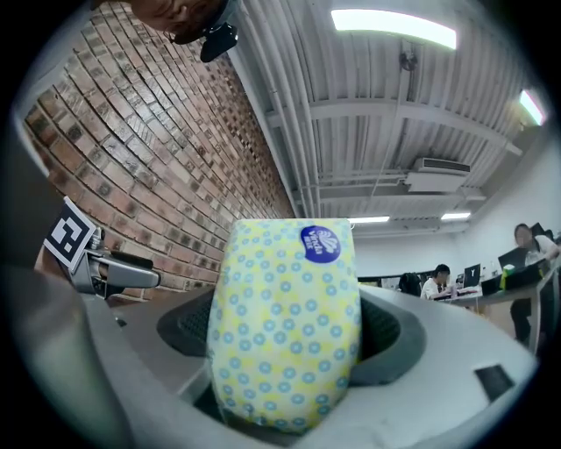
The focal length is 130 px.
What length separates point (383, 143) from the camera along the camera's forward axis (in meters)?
1.645

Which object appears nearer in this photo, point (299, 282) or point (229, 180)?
point (299, 282)

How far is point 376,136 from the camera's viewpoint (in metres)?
1.594

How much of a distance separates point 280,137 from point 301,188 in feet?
3.006

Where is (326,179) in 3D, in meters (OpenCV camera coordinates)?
(0.873, -0.832, 2.433)

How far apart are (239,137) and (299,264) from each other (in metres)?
1.144

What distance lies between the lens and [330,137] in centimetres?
181.9

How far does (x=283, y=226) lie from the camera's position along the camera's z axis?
8.3cm

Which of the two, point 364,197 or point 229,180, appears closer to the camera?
point 229,180

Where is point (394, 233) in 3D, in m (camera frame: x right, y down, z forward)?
(3.073, 0.321, 2.930)

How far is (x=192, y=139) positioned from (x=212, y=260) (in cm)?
63.4

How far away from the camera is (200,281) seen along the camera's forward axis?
0.556 metres

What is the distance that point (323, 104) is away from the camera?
1240 millimetres

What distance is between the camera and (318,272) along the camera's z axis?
63 millimetres

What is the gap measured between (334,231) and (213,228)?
0.723 meters

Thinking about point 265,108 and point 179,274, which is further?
point 265,108

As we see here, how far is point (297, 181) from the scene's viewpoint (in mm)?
2144
